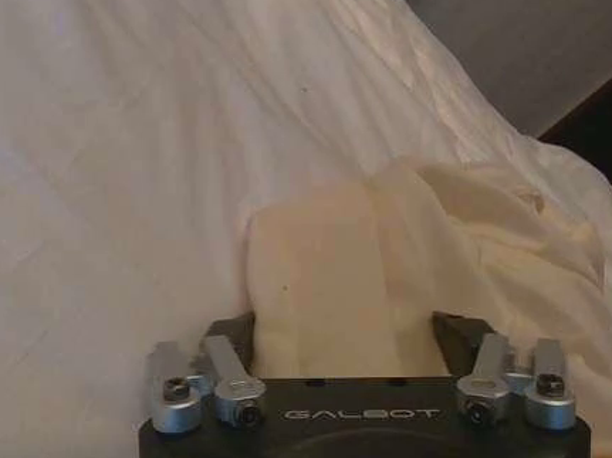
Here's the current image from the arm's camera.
Which is closer to the camera if you compare the clothes @ x=327, y=278 and pixel x=77, y=255?
Answer:
pixel x=77, y=255
Identify whichever of pixel x=585, y=29 and pixel x=246, y=141 lies farther from the camera.
Answer:
pixel x=585, y=29
From the camera, how far is pixel x=240, y=260 (centimeters)? Roughly is fine.
Answer:
22
Please estimate how far pixel x=246, y=141 lies from the clothes @ x=327, y=278. Measure in centimeters. Roughly is fine.
Answer:
9
